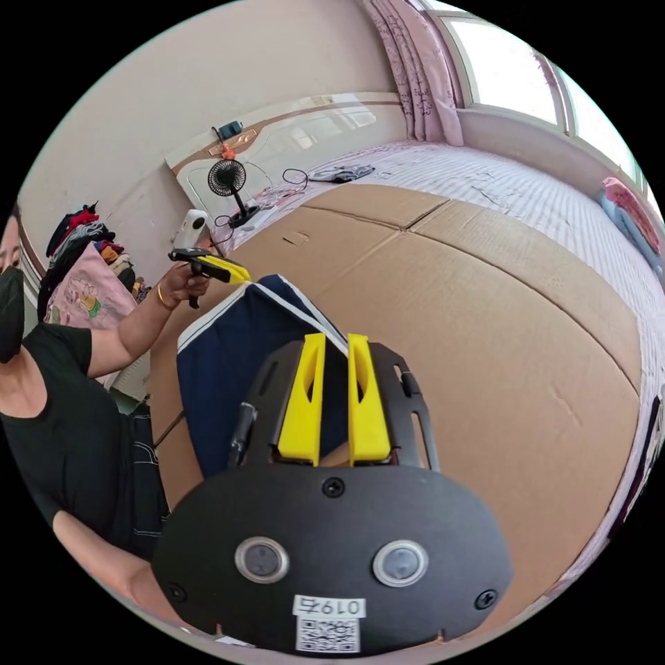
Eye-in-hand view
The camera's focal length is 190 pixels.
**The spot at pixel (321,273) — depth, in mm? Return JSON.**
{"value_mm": 454}

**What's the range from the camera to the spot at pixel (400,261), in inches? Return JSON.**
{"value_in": 15.6}

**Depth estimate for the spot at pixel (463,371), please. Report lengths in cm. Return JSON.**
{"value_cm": 24.2}

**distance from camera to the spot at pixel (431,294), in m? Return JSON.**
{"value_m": 0.328}

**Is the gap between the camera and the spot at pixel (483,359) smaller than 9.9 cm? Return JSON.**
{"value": false}

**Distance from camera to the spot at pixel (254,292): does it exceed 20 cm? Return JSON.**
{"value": true}

